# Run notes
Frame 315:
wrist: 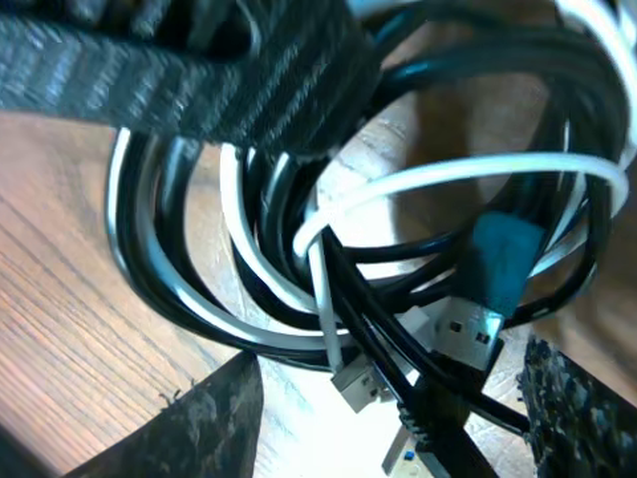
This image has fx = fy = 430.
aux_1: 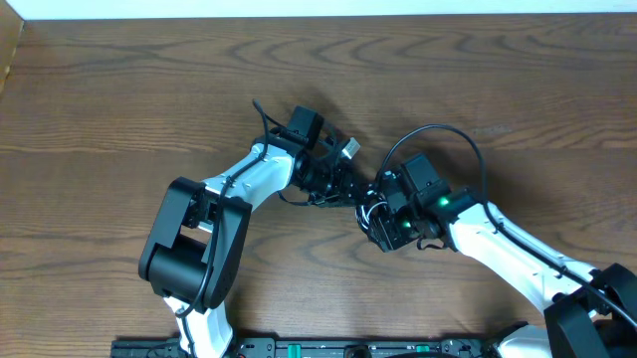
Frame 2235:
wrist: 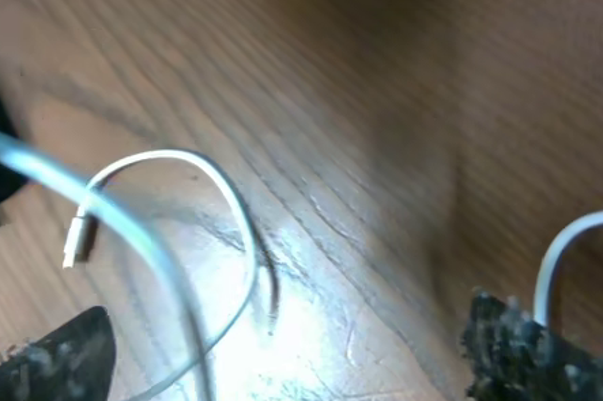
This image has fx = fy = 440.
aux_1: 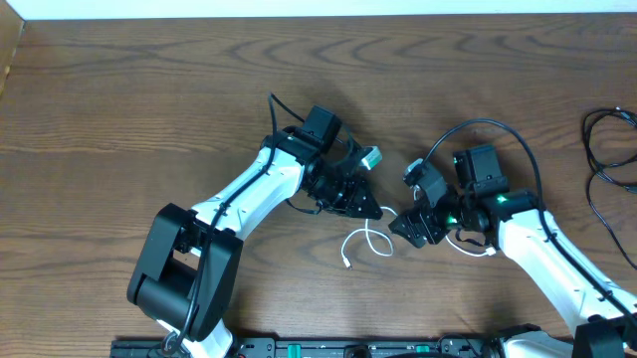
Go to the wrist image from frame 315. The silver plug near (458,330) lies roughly 2.2 centimetres from the fingertips.
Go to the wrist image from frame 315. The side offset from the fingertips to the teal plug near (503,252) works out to 2.6 centimetres right.
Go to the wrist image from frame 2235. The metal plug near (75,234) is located 15.0 centimetres from the end effector's fingertips.
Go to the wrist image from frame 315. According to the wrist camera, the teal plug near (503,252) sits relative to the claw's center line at 3.0 centimetres up.
